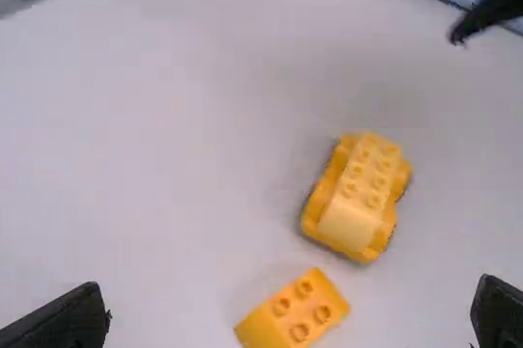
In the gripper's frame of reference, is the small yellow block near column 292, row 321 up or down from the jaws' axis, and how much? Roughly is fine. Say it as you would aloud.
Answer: Down: four inches
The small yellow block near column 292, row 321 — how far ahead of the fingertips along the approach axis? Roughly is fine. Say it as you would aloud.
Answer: Three inches
